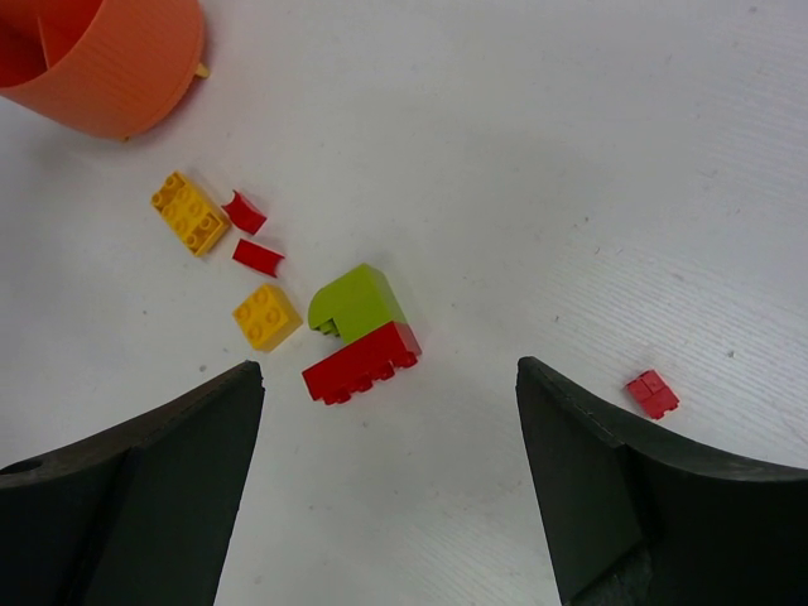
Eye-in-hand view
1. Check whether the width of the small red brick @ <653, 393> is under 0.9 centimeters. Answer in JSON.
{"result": false}
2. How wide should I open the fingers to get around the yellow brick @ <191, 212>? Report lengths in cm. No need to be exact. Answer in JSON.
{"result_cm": 3}
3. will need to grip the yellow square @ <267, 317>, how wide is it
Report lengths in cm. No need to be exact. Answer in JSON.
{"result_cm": 4}
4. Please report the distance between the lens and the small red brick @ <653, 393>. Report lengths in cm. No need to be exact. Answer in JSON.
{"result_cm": 25}
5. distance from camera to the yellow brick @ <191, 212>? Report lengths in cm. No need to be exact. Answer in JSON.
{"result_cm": 35}
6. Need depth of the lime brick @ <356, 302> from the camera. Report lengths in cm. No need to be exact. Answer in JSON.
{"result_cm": 29}
